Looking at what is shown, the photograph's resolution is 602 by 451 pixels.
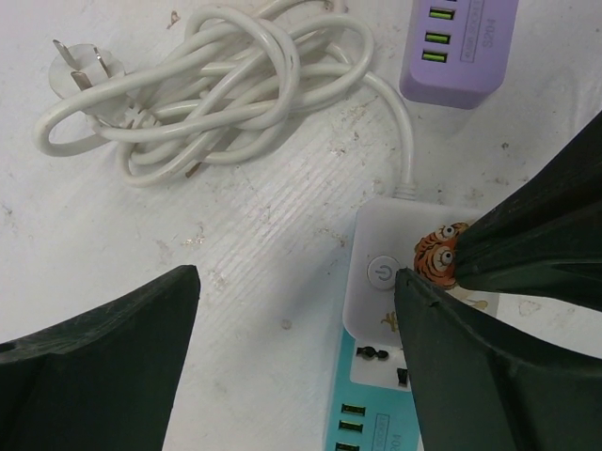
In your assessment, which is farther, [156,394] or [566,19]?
[566,19]

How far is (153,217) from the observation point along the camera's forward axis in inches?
10.00

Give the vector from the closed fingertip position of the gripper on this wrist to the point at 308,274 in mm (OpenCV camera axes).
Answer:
(6, 11, 97)

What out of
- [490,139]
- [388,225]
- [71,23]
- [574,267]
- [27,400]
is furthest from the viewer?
[71,23]

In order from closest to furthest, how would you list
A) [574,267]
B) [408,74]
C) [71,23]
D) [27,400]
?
[27,400] < [574,267] < [408,74] < [71,23]

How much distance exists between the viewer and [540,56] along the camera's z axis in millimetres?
230

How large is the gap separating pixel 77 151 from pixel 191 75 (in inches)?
2.93

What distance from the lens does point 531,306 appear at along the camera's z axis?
0.23 meters

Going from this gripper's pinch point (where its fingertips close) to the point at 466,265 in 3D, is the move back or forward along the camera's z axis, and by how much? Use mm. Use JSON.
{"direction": "back", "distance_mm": 18}

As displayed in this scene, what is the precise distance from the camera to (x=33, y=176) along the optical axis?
0.26 meters

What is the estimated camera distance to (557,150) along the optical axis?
230mm

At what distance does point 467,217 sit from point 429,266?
0.075 ft

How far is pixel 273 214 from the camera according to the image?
24.7 cm

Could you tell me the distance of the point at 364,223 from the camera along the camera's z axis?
155mm

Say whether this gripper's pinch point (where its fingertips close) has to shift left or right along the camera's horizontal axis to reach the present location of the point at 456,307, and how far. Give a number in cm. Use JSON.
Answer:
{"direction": "right", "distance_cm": 4.1}

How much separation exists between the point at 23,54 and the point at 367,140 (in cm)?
22.3

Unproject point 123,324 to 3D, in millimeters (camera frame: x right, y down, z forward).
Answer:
(-40, 23, 93)

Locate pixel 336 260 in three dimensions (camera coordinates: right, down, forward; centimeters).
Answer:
(2.1, 2.1, 24.4)

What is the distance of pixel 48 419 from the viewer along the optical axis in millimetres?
67

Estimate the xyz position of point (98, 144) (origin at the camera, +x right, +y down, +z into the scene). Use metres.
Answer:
(-0.114, -0.046, 0.230)

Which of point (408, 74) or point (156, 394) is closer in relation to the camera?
point (156, 394)

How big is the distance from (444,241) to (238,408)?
0.577 feet

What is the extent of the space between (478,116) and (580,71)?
2.46 inches

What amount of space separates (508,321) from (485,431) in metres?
0.19

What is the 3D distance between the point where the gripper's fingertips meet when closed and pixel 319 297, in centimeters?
10.1

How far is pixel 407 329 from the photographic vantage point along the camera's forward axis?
0.13m

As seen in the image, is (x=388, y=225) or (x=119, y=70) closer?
(x=388, y=225)
